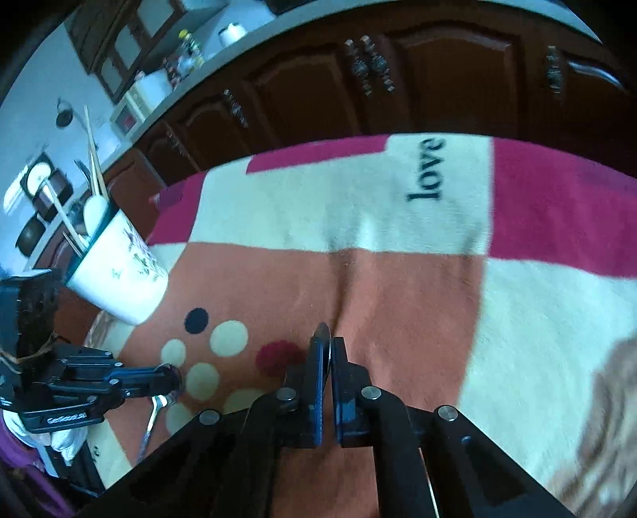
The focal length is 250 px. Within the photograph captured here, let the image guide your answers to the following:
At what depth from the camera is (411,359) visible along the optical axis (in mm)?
126

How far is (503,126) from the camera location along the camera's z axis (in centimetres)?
34.3

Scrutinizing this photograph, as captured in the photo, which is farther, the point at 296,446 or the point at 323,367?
the point at 323,367

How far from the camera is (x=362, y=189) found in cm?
18.3

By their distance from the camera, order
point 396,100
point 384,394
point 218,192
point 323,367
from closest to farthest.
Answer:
point 384,394
point 323,367
point 218,192
point 396,100

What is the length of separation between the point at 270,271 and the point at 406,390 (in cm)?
14.3

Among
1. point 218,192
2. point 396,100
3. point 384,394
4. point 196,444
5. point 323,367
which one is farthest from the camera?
point 396,100

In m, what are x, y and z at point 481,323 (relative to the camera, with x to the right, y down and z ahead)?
(0.092, 0.023, 0.119)

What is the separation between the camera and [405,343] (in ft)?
0.435

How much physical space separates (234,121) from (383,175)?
2.320 feet

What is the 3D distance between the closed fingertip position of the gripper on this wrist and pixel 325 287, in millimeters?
59

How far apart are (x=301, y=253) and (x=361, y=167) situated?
0.087 metres

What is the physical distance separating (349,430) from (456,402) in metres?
0.072

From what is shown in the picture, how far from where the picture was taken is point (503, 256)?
0.126 metres

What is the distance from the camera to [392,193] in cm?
17.0

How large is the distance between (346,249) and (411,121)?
1.582 ft

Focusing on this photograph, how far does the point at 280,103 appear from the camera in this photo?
0.531m

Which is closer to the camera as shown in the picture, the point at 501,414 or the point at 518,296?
the point at 501,414

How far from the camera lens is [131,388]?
13.1cm

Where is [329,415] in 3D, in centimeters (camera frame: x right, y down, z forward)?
(0.5, 7.4, 12.3)

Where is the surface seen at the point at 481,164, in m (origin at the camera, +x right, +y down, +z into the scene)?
(0.115, -0.084, 0.132)

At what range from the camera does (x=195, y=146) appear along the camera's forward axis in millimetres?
771

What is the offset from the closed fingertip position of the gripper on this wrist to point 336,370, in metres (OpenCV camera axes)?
(0.005, -0.001, -0.035)

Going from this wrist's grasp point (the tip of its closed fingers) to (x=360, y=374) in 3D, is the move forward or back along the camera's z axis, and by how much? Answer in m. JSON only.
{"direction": "back", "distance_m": 0.035}

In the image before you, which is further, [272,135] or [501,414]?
[272,135]

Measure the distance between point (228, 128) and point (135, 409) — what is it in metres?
0.816

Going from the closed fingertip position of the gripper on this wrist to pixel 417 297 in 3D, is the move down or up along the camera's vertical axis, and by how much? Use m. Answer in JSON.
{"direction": "up", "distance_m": 0.027}
